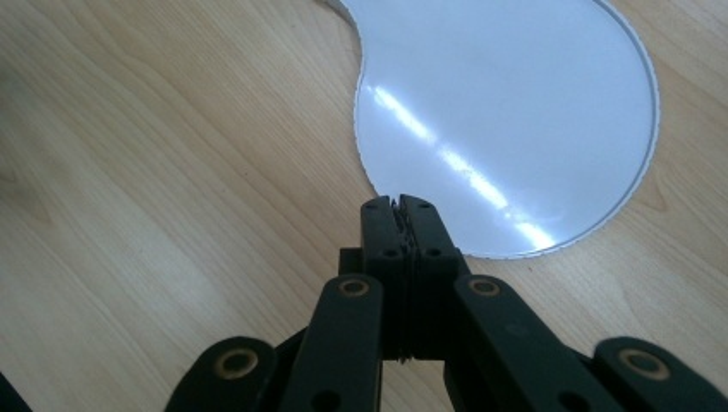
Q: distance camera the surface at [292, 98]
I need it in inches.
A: 9.5 in
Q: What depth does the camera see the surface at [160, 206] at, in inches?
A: 9.8 in
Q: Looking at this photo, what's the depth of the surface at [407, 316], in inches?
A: 3.3 in
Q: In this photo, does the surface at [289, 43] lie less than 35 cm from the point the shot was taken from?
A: yep
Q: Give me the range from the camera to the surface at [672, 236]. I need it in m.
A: 0.213 m
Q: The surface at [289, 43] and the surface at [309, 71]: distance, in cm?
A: 2.4 cm
